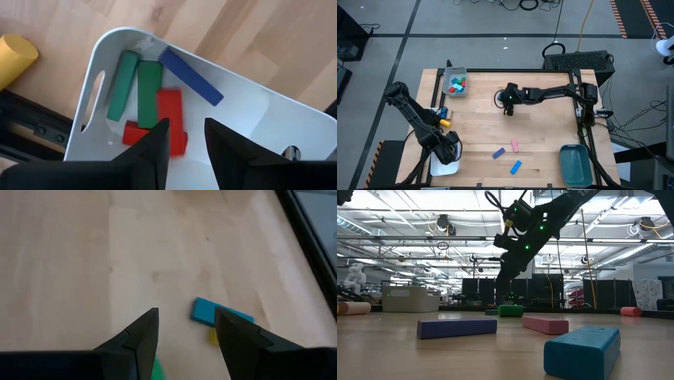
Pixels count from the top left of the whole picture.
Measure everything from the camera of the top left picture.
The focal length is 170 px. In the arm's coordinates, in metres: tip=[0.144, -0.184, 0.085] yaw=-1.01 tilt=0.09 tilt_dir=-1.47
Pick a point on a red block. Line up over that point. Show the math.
Red block: pixel (169, 105)
Spot straight below the gripper: (172, 82)
Gap right in the picture ≈ -0.005 m
Gap up in the picture ≈ -0.018 m
Picture right, in the arm's axes = (cos(yaw), sin(yaw)) = (cos(-1.01), sin(-1.01)) = (0.532, -0.847)
Picture up, in the arm's axes = (-sin(yaw), cos(yaw)) = (0.847, 0.532)
Move = gap right * picture right + gap up * picture up = -0.005 * (0.532, -0.847) + (-0.018) * (0.847, 0.532) = (-0.018, -0.005) m
New position = tip + move = (0.144, -0.184) + (-0.018, -0.005) = (0.126, -0.189) m
Length of the move = sqrt((-0.018)^2 + (-0.005)^2) = 0.019 m
Lined up already (within 0.02 m)? 0.019 < 0.02, so yes
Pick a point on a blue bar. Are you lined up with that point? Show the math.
Blue bar: pixel (190, 76)
Spot straight below the gripper: (172, 82)
Gap right in the picture ≈ 0.013 m
Gap up in the picture ≈ 0.015 m
Picture right, in the arm's axes = (cos(yaw), sin(yaw)) = (cos(-1.01), sin(-1.01)) = (0.532, -0.847)
Picture up, in the arm's axes = (-sin(yaw), cos(yaw)) = (0.847, 0.532)
Move = gap right * picture right + gap up * picture up = 0.013 * (0.532, -0.847) + 0.015 * (0.847, 0.532) = (0.020, -0.003) m
New position = tip + move = (0.144, -0.184) + (0.020, -0.003) = (0.164, -0.187) m
Length of the move = sqrt(0.020^2 + (-0.003)^2) = 0.02022 m
Lined up (within 0.02 m)? 0.02022 >= 0.02, so no
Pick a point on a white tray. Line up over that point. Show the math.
White tray: pixel (247, 105)
Spot straight below the gripper: (172, 82)
Gap right in the picture ≈ 0.091 m
Gap up in the picture ≈ -0.030 m
Picture right, in the arm's axes = (cos(yaw), sin(yaw)) = (cos(-1.01), sin(-1.01)) = (0.532, -0.847)
Picture up, in the arm's axes = (-sin(yaw), cos(yaw)) = (0.847, 0.532)
Move = gap right * picture right + gap up * picture up = 0.091 * (0.532, -0.847) + (-0.030) * (0.847, 0.532) = (0.023, -0.093) m
New position = tip + move = (0.144, -0.184) + (0.023, -0.093) = (0.167, -0.277) m
Length of the move = sqrt(0.023^2 + (-0.093)^2) = 0.096 m
Lined up already (within 0.02 m)? 0.096 >= 0.02, so no
